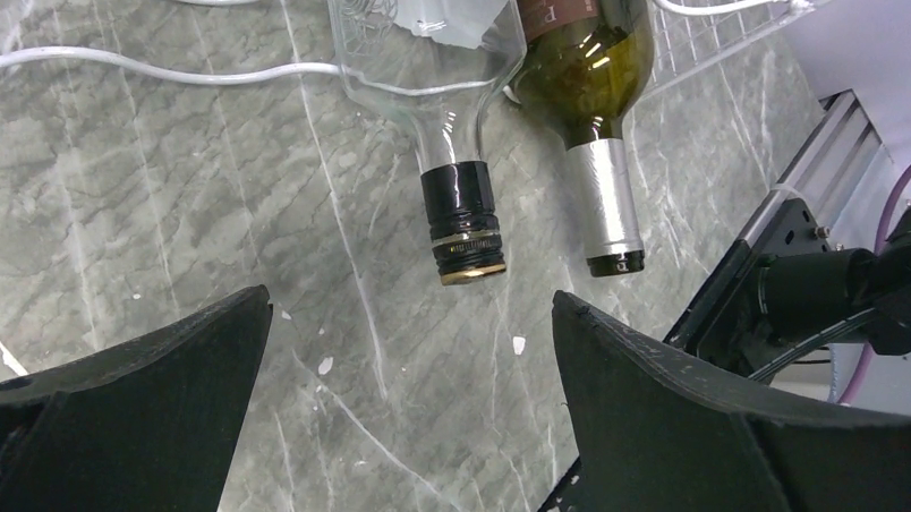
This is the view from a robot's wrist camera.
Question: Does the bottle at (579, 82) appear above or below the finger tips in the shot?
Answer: Above.

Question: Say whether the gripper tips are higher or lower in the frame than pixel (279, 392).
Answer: Higher.

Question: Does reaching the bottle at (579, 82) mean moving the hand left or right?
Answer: Right.

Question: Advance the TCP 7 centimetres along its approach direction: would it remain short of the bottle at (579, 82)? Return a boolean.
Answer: True

